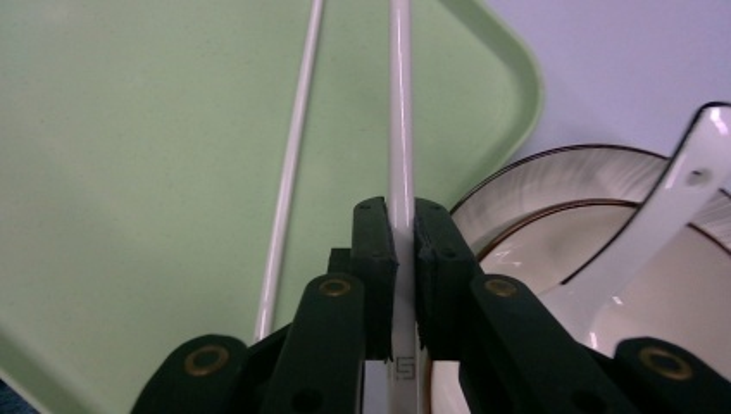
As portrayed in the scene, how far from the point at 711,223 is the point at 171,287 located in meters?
0.244

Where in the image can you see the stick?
[399,130]

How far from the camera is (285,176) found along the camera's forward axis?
0.176 meters

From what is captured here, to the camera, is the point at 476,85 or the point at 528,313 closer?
the point at 528,313

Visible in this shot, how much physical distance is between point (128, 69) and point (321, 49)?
91 millimetres

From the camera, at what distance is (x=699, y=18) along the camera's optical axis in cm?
19.9

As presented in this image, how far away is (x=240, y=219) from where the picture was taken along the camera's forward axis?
17.5 centimetres

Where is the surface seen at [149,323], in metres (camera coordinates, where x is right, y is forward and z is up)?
(-0.098, 0.170, -0.053)

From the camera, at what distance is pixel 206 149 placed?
6.91 inches

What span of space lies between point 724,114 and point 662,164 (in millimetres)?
65

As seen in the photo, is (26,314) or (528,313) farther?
(26,314)

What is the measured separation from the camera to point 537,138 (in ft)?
0.617

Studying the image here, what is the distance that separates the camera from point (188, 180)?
17.4 centimetres

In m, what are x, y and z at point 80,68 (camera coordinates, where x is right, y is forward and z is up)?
(-0.133, 0.174, 0.065)

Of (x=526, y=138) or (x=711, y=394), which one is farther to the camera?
(x=526, y=138)

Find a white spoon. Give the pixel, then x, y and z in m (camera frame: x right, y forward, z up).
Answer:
[680,188], at (0.091, 0.107, 0.005)

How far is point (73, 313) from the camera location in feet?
0.552

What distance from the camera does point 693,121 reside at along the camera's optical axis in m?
0.104

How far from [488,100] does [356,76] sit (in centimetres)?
6.7
